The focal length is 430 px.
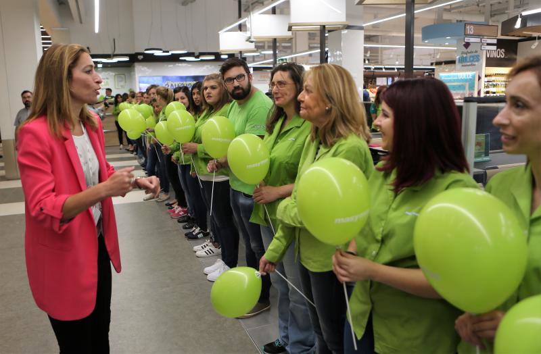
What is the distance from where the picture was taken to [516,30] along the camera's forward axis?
8938 millimetres

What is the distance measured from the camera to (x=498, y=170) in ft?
6.82

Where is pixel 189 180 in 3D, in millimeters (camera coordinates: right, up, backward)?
(-860, -40, -4613)

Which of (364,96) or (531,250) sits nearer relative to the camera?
(531,250)

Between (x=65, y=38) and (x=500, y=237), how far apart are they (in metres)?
16.2

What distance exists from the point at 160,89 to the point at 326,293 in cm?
446

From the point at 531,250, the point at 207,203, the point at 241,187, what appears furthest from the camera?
the point at 207,203

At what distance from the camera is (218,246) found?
428cm

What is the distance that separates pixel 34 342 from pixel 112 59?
13081mm

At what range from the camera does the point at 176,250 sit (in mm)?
4457

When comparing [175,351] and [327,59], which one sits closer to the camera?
[175,351]

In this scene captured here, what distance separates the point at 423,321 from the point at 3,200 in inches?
281

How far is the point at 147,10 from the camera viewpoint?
15.4 m

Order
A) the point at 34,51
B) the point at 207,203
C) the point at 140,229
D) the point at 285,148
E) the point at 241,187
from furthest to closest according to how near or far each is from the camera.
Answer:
the point at 34,51 > the point at 140,229 > the point at 207,203 > the point at 241,187 > the point at 285,148

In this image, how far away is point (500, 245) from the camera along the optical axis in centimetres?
91

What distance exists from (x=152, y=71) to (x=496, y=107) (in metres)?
15.7

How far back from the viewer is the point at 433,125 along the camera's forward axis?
1.28 m

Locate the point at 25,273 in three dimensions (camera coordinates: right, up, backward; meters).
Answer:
(-2.21, -0.87, -3.90)

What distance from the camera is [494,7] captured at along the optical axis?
17922mm

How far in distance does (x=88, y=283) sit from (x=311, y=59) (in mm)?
21443

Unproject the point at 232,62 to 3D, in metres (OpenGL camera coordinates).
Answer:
(-0.26, 0.80, -3.02)

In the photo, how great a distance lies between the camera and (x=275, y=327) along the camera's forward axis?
9.48 feet
